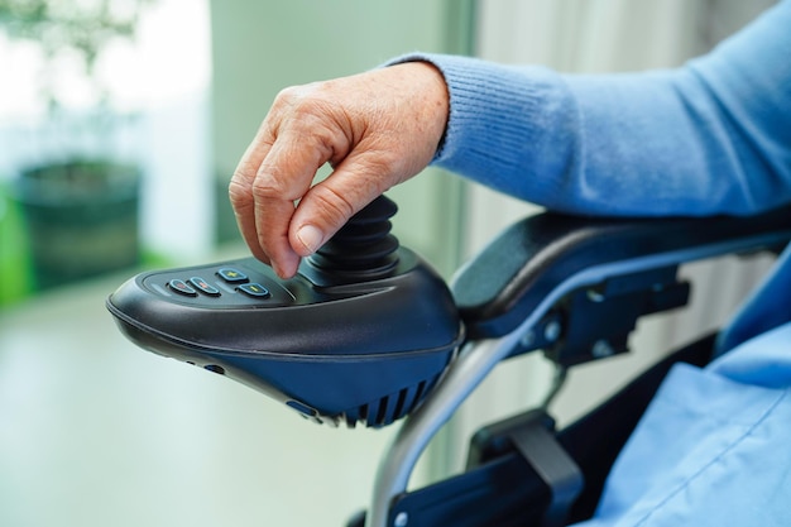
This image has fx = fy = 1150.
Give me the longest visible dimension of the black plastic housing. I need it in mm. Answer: 167mm
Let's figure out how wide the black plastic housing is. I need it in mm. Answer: 70mm
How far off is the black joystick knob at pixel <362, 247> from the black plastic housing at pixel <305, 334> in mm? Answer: 62mm
